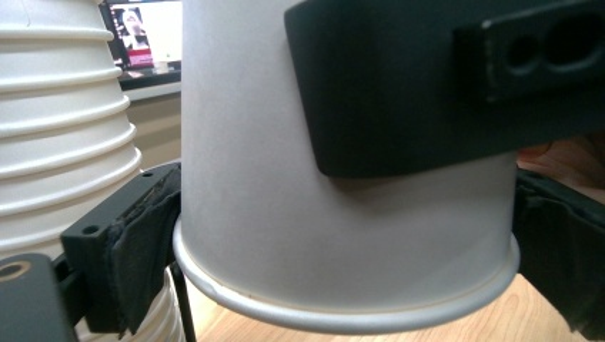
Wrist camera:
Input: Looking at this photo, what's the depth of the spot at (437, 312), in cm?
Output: 5.7
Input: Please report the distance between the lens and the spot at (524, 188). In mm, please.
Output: 77
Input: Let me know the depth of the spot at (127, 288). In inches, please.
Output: 2.6
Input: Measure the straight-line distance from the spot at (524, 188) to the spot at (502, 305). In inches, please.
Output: 11.1
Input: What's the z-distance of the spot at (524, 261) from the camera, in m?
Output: 0.078
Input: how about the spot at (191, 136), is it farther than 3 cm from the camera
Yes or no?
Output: yes
